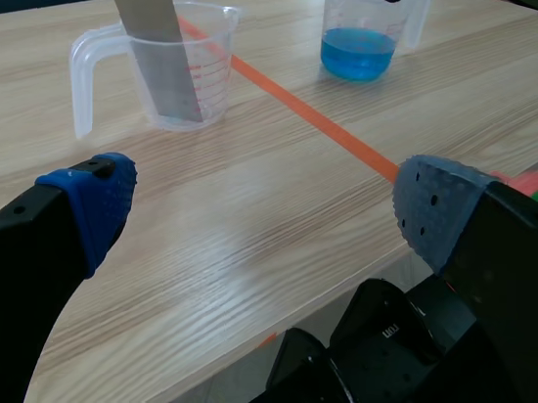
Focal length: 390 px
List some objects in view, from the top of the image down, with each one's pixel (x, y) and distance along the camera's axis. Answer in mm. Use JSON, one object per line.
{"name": "blue liquid", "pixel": [349, 54], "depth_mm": 396}
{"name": "clear plastic measuring cup", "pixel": [182, 86], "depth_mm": 293}
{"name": "orange tape strip", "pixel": [368, 155], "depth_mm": 319}

